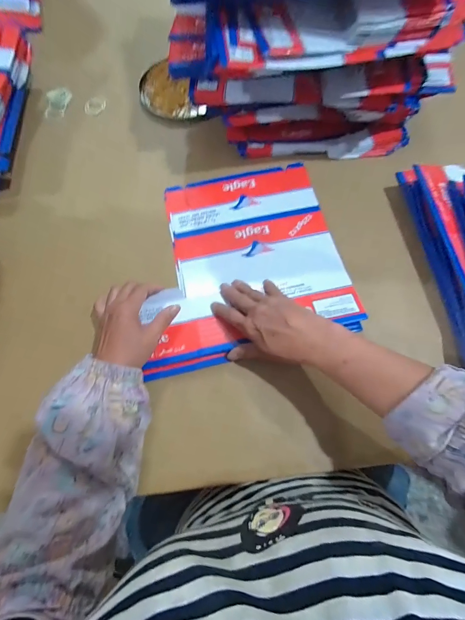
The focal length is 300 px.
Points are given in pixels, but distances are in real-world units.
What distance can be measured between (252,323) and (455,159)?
1.527 ft

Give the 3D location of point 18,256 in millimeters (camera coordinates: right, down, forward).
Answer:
(-328, -82, 462)

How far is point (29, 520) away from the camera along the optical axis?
281 mm

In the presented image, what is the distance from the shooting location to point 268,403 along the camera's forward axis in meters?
0.400

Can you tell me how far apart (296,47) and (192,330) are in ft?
1.223

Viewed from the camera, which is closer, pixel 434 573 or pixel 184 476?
pixel 434 573

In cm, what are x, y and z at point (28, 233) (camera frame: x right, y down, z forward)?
(-32.2, -12.1, 47.4)

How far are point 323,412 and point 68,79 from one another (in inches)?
30.18

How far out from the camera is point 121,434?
315 millimetres

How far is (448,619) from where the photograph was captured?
0.438 feet

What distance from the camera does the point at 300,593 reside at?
0.532 feet

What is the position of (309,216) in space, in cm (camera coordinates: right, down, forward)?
(12.2, -15.0, 47.9)

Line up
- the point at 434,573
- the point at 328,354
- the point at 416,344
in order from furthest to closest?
the point at 416,344 → the point at 328,354 → the point at 434,573

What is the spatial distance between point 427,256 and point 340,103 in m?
0.254

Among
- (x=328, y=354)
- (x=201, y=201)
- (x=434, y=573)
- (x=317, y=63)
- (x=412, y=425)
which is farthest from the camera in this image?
(x=201, y=201)

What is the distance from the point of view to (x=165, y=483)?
378 mm

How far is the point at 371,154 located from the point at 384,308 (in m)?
0.264

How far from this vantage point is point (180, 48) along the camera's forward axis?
42.2 cm

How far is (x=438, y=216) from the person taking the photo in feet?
1.394

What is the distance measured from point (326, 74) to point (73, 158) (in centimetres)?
42.5

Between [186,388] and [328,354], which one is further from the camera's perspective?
[186,388]

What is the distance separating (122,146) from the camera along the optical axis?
535 mm

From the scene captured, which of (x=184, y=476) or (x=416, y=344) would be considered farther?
(x=416, y=344)
